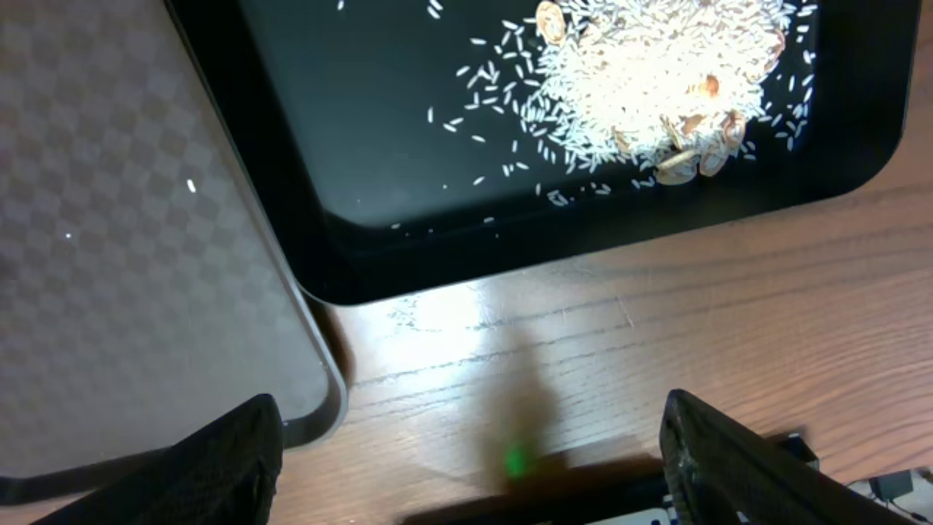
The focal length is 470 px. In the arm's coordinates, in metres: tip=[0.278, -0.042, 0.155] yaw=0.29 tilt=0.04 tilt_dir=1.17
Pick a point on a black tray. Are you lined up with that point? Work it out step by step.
Black tray: at (341, 73)
Spot straight below the gripper: (456, 203)
Error right in the picture: about -0.053 m
Error up in the picture: about 0.064 m
Picture right, in the arm's axes = (cos(yaw), sin(yaw)) = (cos(0.29), sin(0.29)) = (0.958, 0.286)
Picture up, in the arm's axes = (-sin(yaw), cos(yaw)) = (-0.286, 0.958)
Move = error right * picture right + error up * picture up = -0.053 * (0.958, 0.286) + 0.064 * (-0.286, 0.958) = (-0.069, 0.046) m
Target = tip + move = (0.278, -0.042) + (-0.069, 0.046) = (0.209, 0.004) m
Length of the move = sqrt((-0.069)^2 + 0.046^2) = 0.083 m
Lined up (within 0.02 m)? 0.083 >= 0.02, so no
